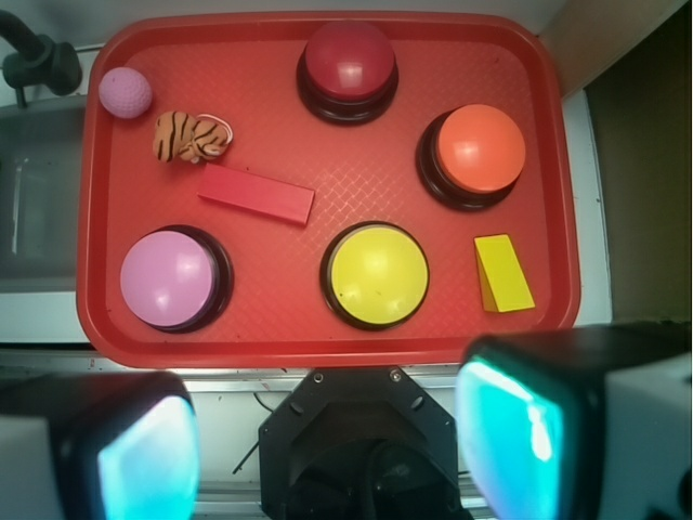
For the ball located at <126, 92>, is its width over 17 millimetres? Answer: Yes.
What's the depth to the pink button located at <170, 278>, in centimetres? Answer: About 25.7 centimetres.
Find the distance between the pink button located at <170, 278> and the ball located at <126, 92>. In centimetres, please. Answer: About 15.0 centimetres.
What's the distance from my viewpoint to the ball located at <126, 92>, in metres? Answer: About 0.266 metres.
